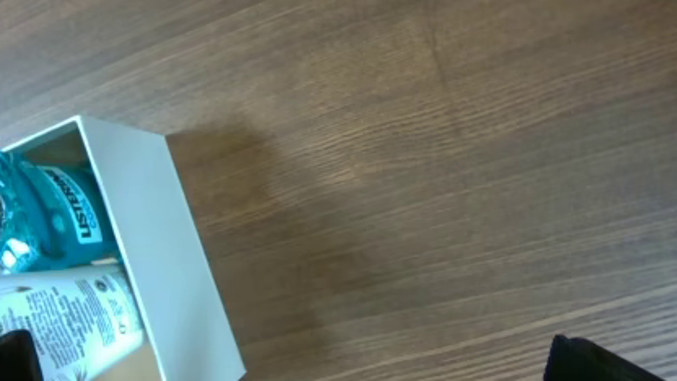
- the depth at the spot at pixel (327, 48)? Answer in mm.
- It's about 374mm away.
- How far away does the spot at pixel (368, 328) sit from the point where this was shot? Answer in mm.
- I'd estimate 365mm.
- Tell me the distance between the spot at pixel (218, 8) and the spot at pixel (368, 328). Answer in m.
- It's about 0.256m.
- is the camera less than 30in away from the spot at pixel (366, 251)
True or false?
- true
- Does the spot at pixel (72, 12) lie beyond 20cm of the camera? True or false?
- true
